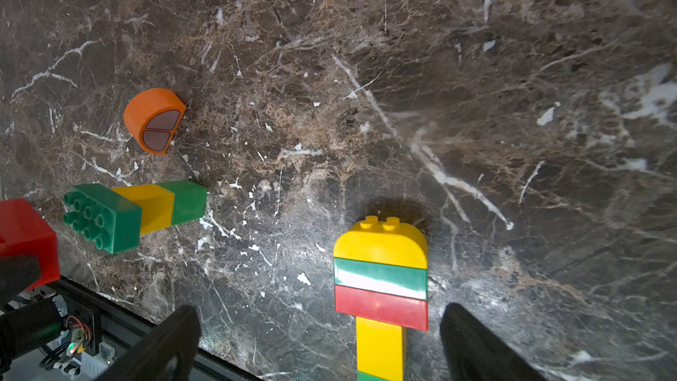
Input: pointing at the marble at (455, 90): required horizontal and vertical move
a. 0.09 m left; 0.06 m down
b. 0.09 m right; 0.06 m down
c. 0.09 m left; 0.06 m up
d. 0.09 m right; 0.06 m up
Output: d. 0.09 m right; 0.06 m up
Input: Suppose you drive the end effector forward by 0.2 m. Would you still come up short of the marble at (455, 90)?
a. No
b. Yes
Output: a. No
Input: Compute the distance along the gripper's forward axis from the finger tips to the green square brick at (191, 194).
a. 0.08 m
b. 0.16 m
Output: b. 0.16 m
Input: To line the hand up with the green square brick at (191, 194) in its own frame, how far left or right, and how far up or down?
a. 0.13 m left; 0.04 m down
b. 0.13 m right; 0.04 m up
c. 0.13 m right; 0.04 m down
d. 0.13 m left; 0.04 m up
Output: a. 0.13 m left; 0.04 m down
